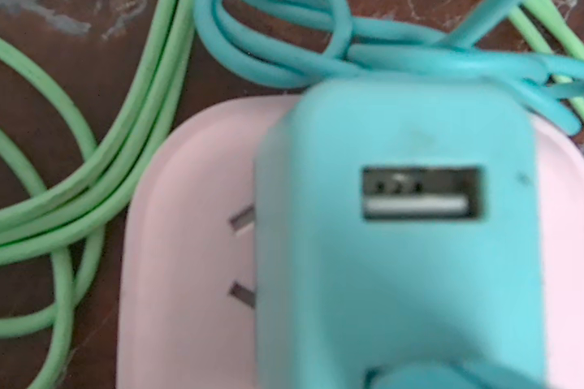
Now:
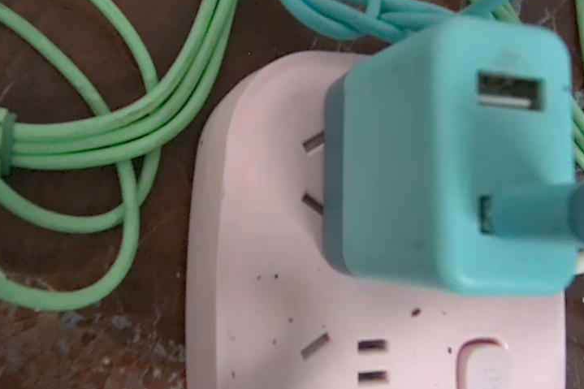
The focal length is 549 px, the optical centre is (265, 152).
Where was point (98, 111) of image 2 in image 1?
[30, 192]
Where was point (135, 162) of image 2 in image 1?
[72, 249]
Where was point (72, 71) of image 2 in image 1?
[4, 144]
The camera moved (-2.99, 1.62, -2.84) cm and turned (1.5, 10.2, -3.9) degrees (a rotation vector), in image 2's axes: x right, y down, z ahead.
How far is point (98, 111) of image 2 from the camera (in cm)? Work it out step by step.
In image 1: (30, 192)
Lens distortion: small
Without the rotation = (30, 192) rotated by (-1.5, -10.2, 3.9) degrees = (-100, 190)
Shift in x = -100 − 98 = -198 px
Pixels from centre = -100 − 265 = -365 px
Depth = (focal length × move right − pixels from centre × move ahead) ÷ shift = (549 × (-2.99) − (-365) × (-2.84)) ÷ (-198) = (-1641.51 − 1036.6) ÷ (-198) = -2678.11 ÷ (-198) = 13.5 cm
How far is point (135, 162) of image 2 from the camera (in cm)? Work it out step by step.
In image 1: (72, 249)
Lens distortion: small
Without the rotation = (72, 249) rotated by (-1.5, -10.2, 3.9) degrees = (-55, 255)
Shift in x = -55 − 135 = -190 px
Pixels from centre = -55 − 265 = -320 px
Depth = (focal length × move right − pixels from centre × move ahead) ÷ shift = (549 × (-2.99) − (-320) × (-2.84)) ÷ (-190) = (-1641.51 − 908.8) ÷ (-190) = -2550.31 ÷ (-190) = 13.4 cm
